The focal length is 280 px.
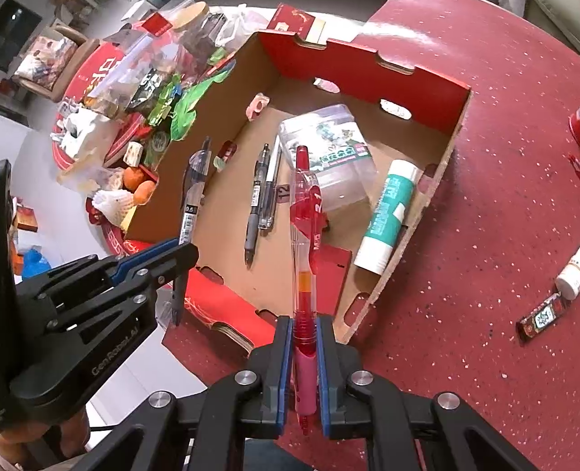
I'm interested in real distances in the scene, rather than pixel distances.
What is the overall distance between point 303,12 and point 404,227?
0.607 meters

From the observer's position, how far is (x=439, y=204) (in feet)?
0.826

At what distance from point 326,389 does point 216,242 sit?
10.72 inches

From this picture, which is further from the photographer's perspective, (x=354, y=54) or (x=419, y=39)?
(x=419, y=39)

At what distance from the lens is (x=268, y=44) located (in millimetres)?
274

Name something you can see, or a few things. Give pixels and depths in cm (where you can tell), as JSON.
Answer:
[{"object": "small dark packet", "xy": [542, 318]}, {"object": "red table", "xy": [483, 223], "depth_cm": 23.3}, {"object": "red gel pen", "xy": [303, 232], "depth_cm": 11.4}]

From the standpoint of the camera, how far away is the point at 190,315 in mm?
318

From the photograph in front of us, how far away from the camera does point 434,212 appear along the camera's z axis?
252 millimetres

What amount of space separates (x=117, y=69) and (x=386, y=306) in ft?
2.384

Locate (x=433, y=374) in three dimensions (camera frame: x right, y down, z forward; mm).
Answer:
(141, 136, 225)

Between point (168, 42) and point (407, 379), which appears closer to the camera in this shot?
point (407, 379)

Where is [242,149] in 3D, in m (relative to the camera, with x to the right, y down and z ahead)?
(-0.059, -0.106, 0.331)

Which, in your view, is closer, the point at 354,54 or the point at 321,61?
the point at 354,54

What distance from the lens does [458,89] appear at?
18.2cm

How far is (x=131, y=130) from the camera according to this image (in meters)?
0.599

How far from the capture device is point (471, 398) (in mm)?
205

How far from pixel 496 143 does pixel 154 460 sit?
1.175ft

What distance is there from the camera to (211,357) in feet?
0.996
